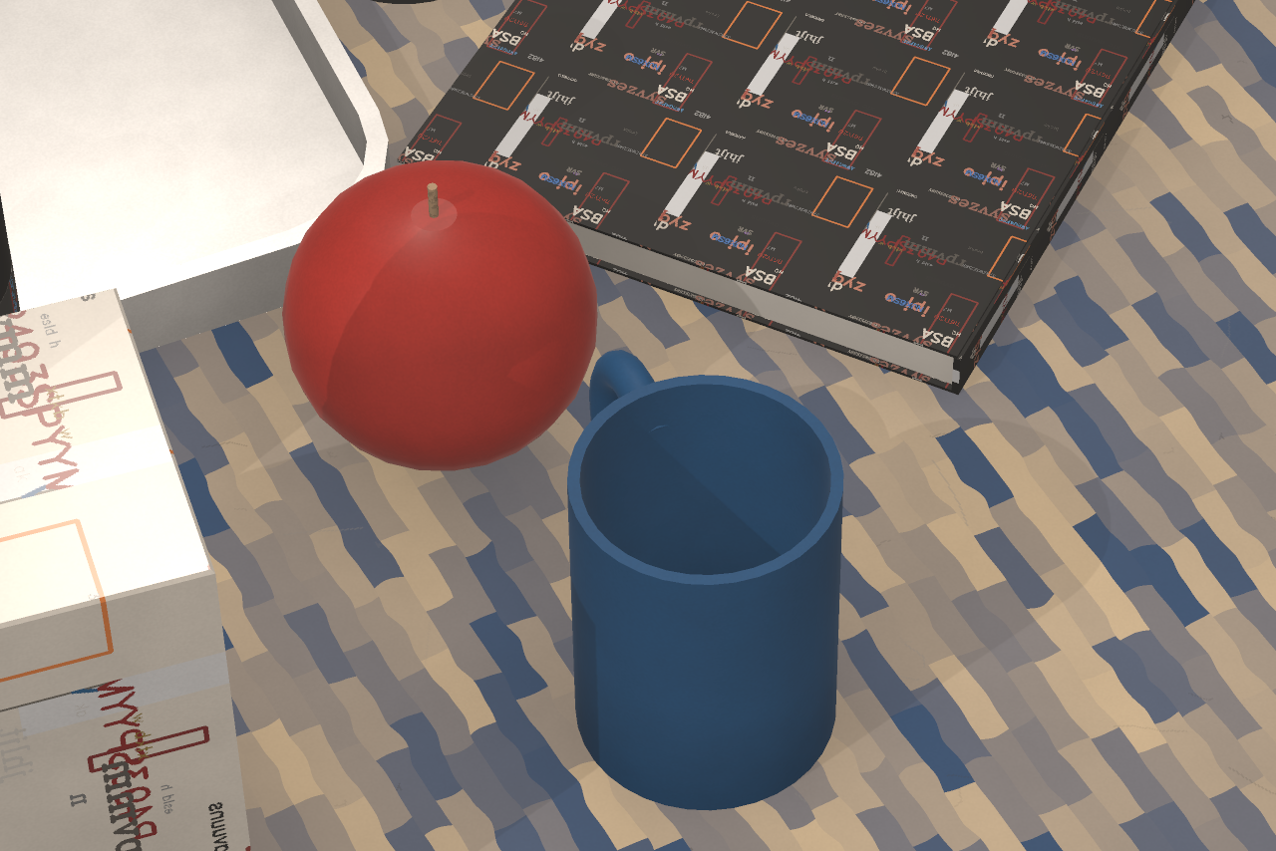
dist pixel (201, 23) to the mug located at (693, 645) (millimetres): 319
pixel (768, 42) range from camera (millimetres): 1296
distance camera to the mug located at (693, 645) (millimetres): 1088
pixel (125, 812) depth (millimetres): 1033
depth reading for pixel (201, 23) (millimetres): 1321
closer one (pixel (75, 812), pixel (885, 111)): pixel (75, 812)
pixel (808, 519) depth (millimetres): 1129
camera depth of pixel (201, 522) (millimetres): 1201
